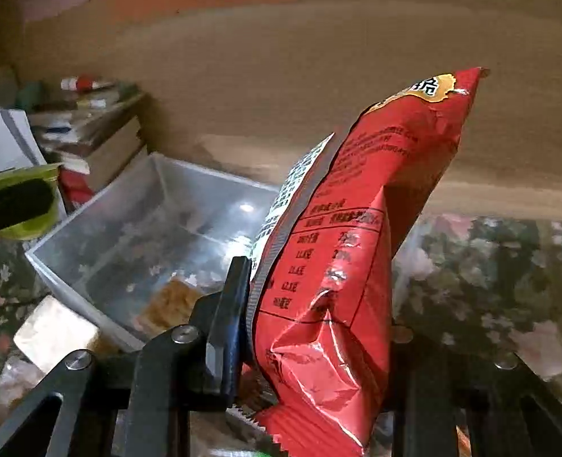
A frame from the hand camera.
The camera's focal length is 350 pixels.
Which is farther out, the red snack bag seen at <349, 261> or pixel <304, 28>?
pixel <304, 28>

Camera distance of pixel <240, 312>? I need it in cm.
9.1

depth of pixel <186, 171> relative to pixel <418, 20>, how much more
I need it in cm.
8.6

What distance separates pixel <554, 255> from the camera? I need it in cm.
26.1

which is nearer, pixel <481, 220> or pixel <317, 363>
pixel <317, 363>

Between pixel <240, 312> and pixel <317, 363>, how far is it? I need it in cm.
2.9

